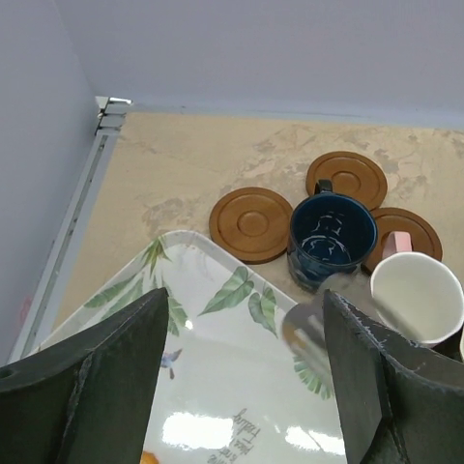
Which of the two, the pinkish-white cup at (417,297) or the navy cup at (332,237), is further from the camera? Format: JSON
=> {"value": "navy cup"}
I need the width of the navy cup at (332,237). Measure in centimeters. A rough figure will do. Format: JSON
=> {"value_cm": 9}
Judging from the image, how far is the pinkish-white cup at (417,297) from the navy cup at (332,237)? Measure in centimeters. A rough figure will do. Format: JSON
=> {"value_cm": 12}
